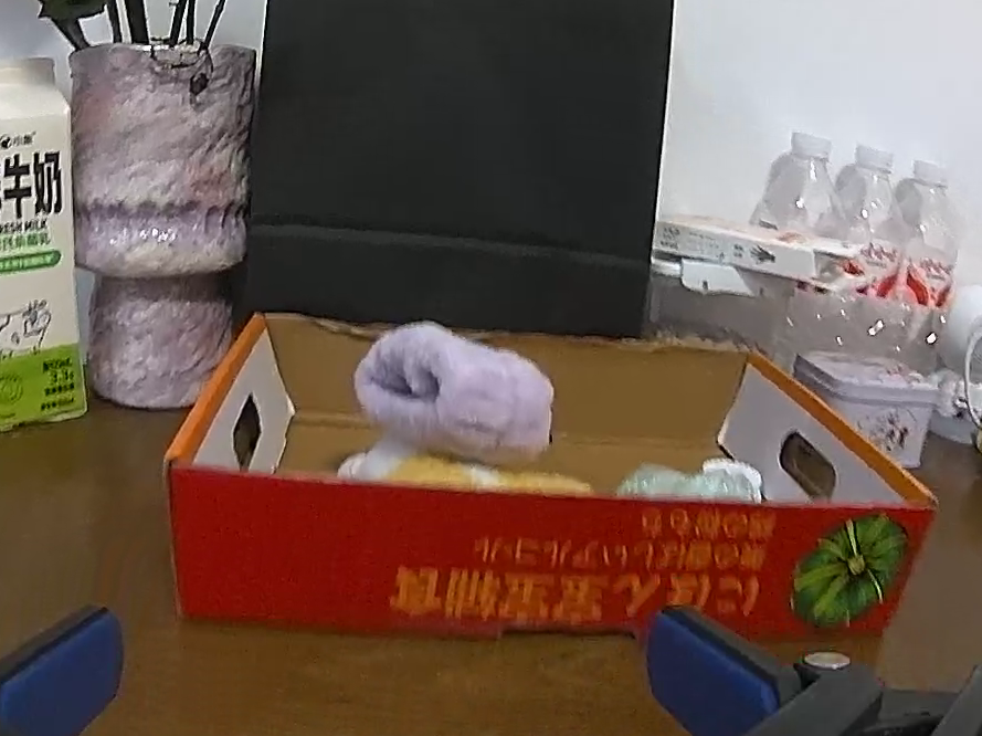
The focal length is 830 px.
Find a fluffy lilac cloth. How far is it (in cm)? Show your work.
Position in the image: (435, 388)
Edge pixels: (436, 451), (475, 344)
Size in pixels = √((475 - 436)² + (451 - 344)²) = 114 px
Physical size ≈ 4.6 cm
Depth = focal length × physical size / size in pixels = 830 × 4.6 / 114 = 33.5 cm
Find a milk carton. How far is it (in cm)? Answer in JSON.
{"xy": [6, 108], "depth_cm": 43.5}
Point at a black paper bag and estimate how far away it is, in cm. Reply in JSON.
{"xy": [460, 114], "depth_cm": 47.5}
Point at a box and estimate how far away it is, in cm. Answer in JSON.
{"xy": [288, 543], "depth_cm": 30.5}
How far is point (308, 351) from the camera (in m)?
0.512
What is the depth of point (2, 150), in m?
0.434
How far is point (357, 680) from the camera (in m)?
0.297
